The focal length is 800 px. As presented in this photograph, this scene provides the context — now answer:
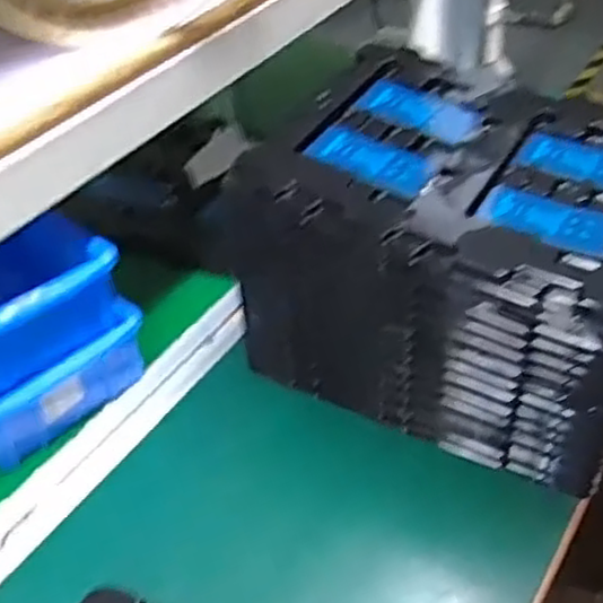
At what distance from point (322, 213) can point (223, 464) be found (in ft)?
0.671

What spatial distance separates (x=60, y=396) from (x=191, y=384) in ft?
0.297

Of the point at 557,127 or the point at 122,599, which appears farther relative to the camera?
the point at 557,127

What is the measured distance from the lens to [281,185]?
19.73 inches

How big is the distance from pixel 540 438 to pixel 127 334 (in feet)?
0.981

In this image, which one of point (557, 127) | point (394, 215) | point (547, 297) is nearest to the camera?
point (547, 297)

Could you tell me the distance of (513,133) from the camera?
1.822 ft

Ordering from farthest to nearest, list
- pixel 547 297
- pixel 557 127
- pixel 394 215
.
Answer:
pixel 557 127 > pixel 394 215 > pixel 547 297

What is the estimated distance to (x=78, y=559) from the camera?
0.531m

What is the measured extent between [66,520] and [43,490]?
0.026 metres

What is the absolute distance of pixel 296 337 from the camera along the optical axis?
0.573 metres

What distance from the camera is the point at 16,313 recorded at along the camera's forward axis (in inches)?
19.91

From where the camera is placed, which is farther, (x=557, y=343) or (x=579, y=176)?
(x=579, y=176)

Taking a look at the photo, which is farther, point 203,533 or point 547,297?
point 203,533

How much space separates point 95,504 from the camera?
55.3cm

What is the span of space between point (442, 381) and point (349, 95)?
214 millimetres

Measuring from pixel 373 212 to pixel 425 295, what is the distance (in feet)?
0.195

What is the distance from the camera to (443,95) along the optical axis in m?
0.593

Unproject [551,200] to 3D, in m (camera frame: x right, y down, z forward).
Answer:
(0.161, -0.064, 0.502)

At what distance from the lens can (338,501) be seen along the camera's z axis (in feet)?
1.906

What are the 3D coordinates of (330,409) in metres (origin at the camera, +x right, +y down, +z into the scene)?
(0.022, 0.082, 0.595)

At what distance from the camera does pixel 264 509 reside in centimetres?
57.2

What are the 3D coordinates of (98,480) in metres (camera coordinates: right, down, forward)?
(-0.139, 0.126, 0.566)
